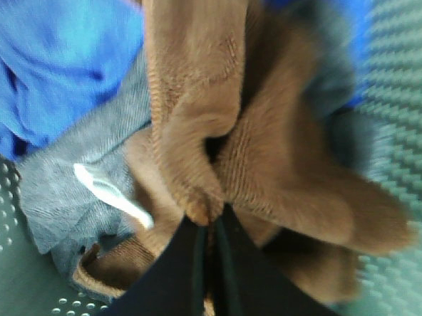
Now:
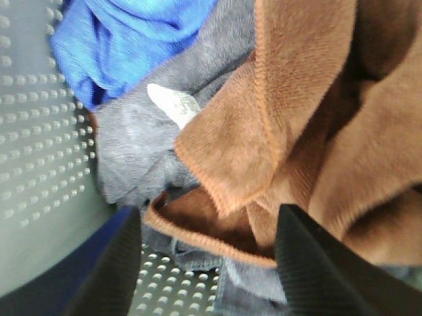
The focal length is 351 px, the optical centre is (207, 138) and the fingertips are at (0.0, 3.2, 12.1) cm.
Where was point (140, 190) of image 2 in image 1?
[73, 239]
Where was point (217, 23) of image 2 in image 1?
[137, 75]
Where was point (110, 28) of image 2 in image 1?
[27, 82]
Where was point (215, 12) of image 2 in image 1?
[135, 64]
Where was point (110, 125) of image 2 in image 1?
[31, 180]
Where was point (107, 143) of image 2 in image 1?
[30, 198]
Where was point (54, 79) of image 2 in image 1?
out of view
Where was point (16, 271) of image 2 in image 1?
out of view
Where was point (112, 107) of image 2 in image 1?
[33, 161]
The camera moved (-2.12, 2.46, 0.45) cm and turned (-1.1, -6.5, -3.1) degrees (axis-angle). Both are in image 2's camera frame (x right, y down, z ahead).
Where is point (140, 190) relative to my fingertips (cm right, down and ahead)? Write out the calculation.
Match in image 1: (73, 239)
Lens distortion: small
Corrected for the turn = (73, 239) rotated by (1.1, 6.5, 3.1) degrees = (113, 222)
Disparity in y = 222 - 190 = 32 px
Pixels from centre = 222 - 138 = 84 px
Depth = (focal length * move down - pixels from centre * move ahead) / disparity = (351 * 2.46 - 84 * 0.45) / 32 = (863.46 - 37.8) / 32 = 825.66 / 32 = 25.8 cm
Right of the camera = (x - centre x) * depth / focal length = (140 - 207) * 25.8 / 351 = -4.9 cm
Down from the camera = (y - centre y) * depth / focal length = (190 - 138) * 25.8 / 351 = 3.8 cm
Offset = (right, down, depth) - fingertips = (-4.9, 3.8, 25.8) - (0.0, 3.2, 12.1) = (-4.9, 0.6, 13.7) cm
Is that point where the fingertips would close? no
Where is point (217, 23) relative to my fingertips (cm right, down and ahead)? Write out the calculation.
Match in image 1: (137, 75)
Lens distortion: small
Corrected for the turn = (137, 75) rotated by (1.1, 6.5, 3.1) degrees = (181, 66)
Disparity in y = 66 - 23 = 43 px
Pixels from centre = 66 - 138 = -72 px
Depth = (focal length * move down - pixels from centre * move ahead) / disparity = (351 * 2.46 - (-72) * 0.45) / 43 = (863.46 - (-32.4)) / 43 = 895.86 / 43 = 20.8 cm
Right of the camera = (x - centre x) * depth / focal length = (217 - 207) * 20.8 / 351 = 0.6 cm
Down from the camera = (y - centre y) * depth / focal length = (23 - 138) * 20.8 / 351 = -6.8 cm
Offset = (right, down, depth) - fingertips = (0.6, -6.8, 20.8) - (0.0, 3.2, 12.1) = (0.6, -10.0, 8.7) cm
Is that point where the fingertips would close? no
